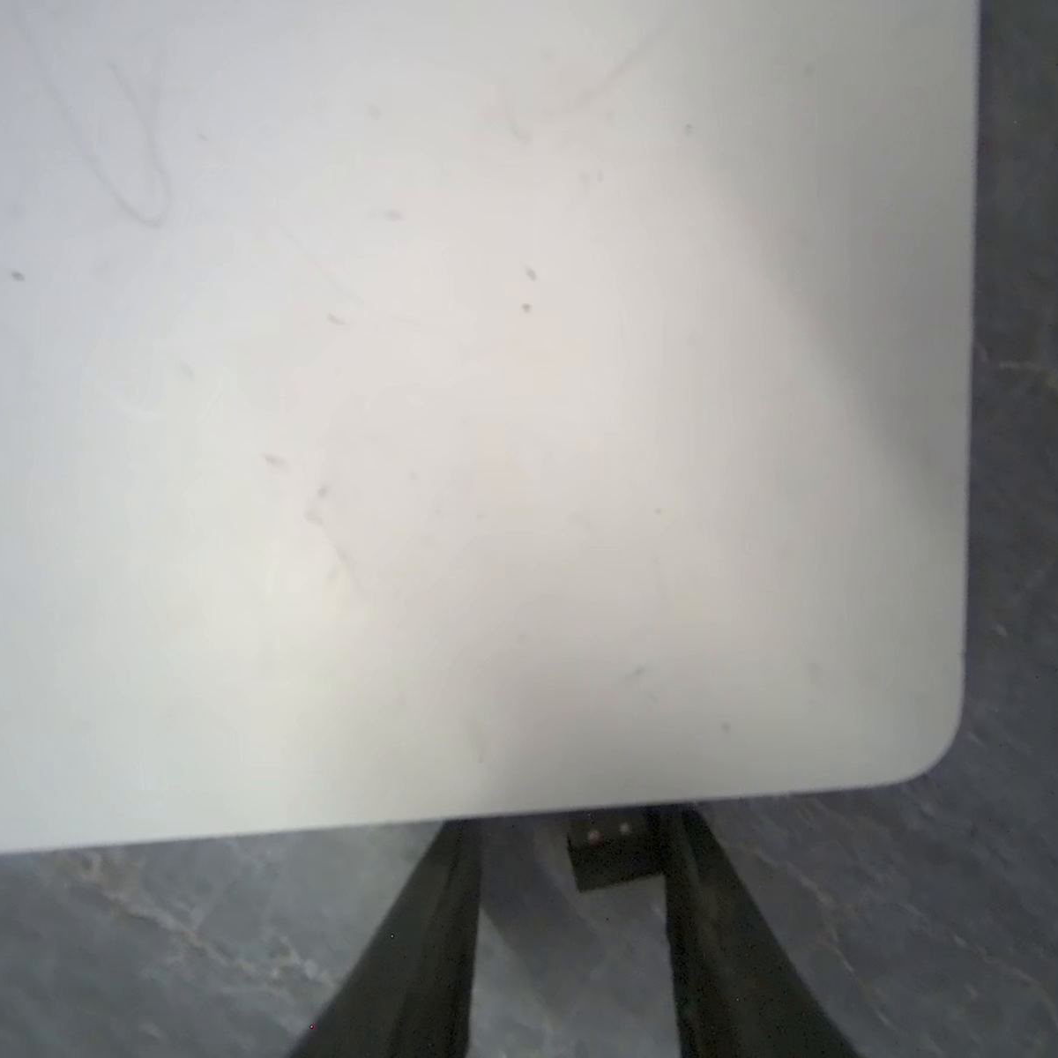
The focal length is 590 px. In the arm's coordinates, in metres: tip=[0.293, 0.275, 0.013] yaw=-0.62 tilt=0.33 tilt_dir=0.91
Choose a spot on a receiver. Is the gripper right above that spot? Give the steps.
Receiver: pixel (608, 856)
Where the gripper would land: (570, 852)
Error right in the image ≈ 0.005 m
Error up in the image ≈ 0.002 m
Image right, in the arm's axes = (cos(yaw), sin(yaw)) = (cos(-0.62), sin(-0.62)) = (0.814, -0.581)
Image up, in the arm's axes = (-sin(yaw), cos(yaw)) = (0.581, 0.814)
Move = error right * image right + error up * image up = 0.005 * (0.814, -0.581) + 0.002 * (0.581, 0.814) = (0.005, -0.001) m
Goal = tip + move = (0.293, 0.275) + (0.005, -0.001) = (0.298, 0.274) m
Length of the move = sqrt(0.005^2 + (-0.001)^2) = 0.005 m
Lined up (within 0.02 m)? 0.005 < 0.02, so yes
